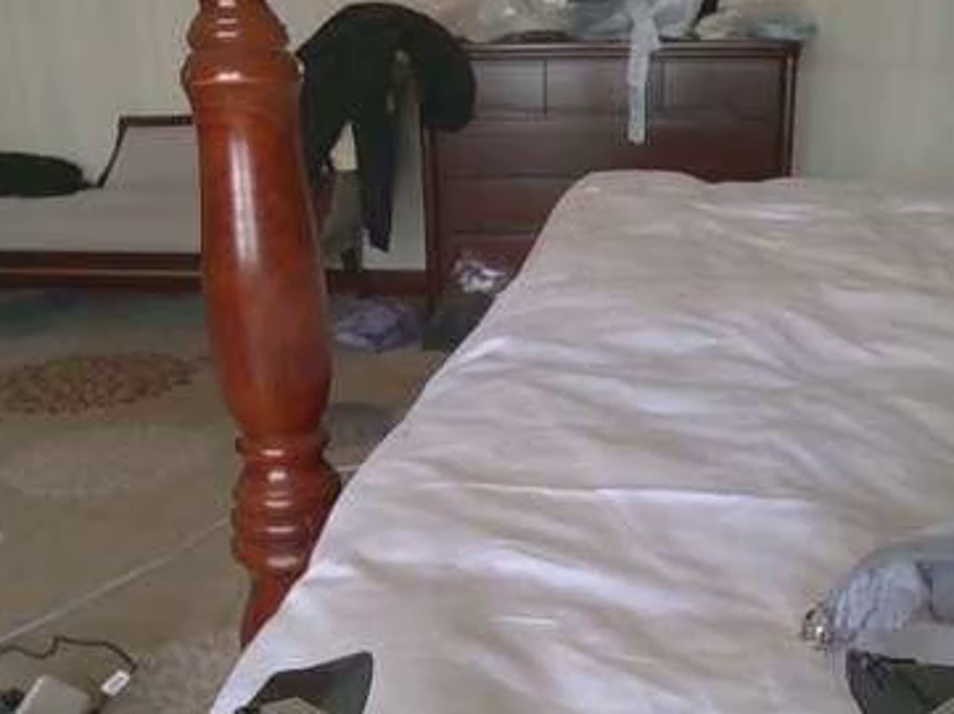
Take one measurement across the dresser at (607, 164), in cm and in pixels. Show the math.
Real size ≈ 116.1 cm
Edge pixels: (423, 173), (790, 157)
Size in pixels = sqrt((790 - 423)^2 + (173 - 157)^2) = 367 px
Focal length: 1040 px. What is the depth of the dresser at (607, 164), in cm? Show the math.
Depth = focal length * real size / size in pixels = 1040 * 116.1 / 367 = 329.0 cm
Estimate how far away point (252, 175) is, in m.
0.79
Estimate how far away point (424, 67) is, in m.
3.12
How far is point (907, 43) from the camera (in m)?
3.54
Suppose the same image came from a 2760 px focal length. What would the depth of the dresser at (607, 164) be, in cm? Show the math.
Depth = focal length * real size / size in pixels = 2760 * 116.1 / 367 = 873.1 cm
